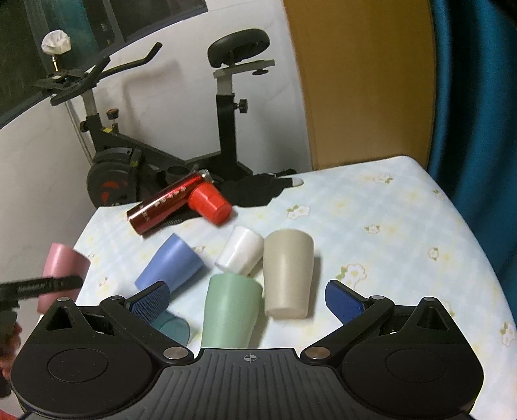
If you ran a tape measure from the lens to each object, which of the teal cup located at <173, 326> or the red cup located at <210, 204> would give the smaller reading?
the teal cup
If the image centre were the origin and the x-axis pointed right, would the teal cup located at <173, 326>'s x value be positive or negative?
negative
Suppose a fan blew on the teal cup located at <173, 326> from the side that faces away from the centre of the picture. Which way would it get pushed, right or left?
right
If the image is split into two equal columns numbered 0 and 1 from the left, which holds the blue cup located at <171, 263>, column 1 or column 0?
column 0
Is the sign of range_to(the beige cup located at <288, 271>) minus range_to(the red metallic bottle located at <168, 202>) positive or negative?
negative
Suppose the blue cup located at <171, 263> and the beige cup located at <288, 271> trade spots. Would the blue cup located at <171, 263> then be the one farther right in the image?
yes
